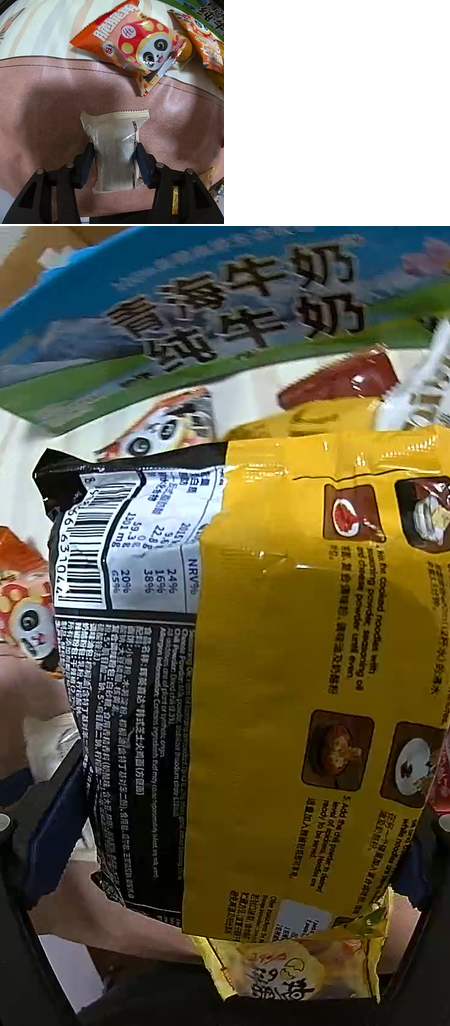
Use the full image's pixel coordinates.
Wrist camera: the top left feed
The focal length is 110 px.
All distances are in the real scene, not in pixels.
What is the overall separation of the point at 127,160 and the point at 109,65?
0.113 meters

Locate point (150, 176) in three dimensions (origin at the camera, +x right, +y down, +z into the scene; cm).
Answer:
(2.9, 4.8, 6.6)

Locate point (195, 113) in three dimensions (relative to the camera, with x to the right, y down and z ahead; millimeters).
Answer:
(138, 1, 137)

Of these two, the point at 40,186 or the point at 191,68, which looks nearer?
the point at 40,186

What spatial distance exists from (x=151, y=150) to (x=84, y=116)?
0.101 metres

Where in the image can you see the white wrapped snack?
[115,148]

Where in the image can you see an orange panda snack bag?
[130,43]

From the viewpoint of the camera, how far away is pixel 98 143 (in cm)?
9.7

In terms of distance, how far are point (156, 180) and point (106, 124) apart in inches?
2.71

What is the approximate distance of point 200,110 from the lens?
0.138 metres

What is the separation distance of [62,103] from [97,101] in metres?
0.046

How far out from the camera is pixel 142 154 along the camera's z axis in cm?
8.6

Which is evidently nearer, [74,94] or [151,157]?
[151,157]

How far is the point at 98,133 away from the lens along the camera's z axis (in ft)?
0.321

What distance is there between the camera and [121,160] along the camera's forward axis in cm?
9.9

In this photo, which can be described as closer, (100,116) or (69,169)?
(69,169)

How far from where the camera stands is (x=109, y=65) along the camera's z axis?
126 mm

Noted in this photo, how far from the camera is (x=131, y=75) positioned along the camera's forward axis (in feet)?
0.420

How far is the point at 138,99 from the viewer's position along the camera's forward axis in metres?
0.130
